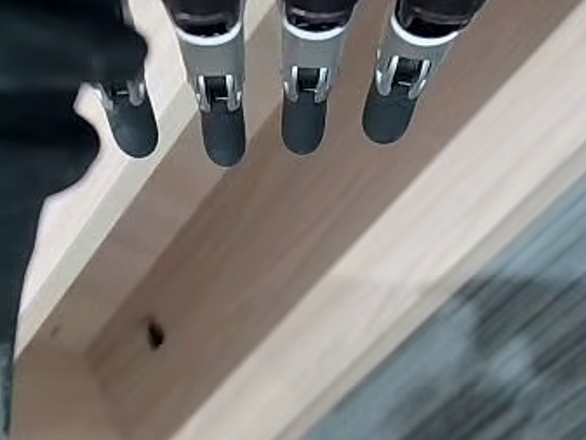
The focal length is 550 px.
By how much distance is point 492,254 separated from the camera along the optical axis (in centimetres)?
57.5

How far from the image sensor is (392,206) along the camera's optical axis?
2.069 ft

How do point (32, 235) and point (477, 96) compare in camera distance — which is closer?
point (32, 235)

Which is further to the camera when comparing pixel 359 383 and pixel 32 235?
pixel 359 383

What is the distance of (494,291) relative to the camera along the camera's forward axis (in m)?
0.624

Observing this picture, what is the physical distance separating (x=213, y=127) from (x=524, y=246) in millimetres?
528

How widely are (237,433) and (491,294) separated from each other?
33.0cm

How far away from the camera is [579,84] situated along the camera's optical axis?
57.7 centimetres

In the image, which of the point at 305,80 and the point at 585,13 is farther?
the point at 585,13

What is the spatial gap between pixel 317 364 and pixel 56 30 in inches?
23.82

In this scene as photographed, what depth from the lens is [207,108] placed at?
6.23 inches

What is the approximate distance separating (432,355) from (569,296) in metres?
0.145

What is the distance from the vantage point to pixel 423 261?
0.599 m

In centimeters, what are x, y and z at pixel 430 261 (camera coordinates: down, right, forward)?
(4.5, 14.0, 59.6)

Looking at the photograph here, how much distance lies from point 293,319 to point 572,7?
0.417 m

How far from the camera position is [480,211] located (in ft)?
1.926

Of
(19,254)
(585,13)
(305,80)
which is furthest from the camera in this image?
(585,13)

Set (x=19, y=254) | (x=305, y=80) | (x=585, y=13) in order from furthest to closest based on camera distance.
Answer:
(x=585, y=13) > (x=305, y=80) > (x=19, y=254)

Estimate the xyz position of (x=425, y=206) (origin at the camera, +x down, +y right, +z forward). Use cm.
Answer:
(-1.3, 13.7, 61.3)

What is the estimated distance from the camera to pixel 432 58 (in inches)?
5.80

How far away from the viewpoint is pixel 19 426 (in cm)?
61.8

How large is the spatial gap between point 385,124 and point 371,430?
21.32 inches

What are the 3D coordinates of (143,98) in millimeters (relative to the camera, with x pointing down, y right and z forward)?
(-32, -40, 144)
